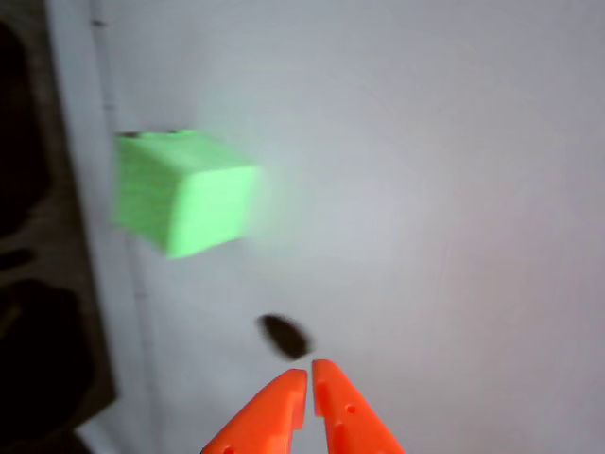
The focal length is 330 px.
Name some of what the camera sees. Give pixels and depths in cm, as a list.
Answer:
- block (182, 193): 9.6 cm

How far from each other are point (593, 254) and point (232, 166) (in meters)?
0.10

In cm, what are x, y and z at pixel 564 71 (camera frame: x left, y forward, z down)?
(-5.2, 6.4, -3.2)

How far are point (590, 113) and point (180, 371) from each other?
215mm

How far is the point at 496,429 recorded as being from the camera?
0.320 ft

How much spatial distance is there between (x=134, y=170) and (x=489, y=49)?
100mm

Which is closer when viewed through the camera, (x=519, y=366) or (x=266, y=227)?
(x=519, y=366)

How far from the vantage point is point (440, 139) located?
0.270 ft

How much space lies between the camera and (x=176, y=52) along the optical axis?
121mm

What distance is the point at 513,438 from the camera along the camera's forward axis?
9.5 centimetres

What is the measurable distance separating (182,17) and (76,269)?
16.0 cm

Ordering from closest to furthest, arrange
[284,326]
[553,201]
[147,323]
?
[553,201] < [284,326] < [147,323]

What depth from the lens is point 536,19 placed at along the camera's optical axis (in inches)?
2.52

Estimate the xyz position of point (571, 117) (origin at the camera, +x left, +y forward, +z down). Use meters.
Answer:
(-0.055, 0.066, -0.023)

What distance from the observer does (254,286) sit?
0.14 metres

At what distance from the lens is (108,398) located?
0.23m

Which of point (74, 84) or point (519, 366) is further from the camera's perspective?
point (74, 84)

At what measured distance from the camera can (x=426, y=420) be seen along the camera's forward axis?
0.11 m
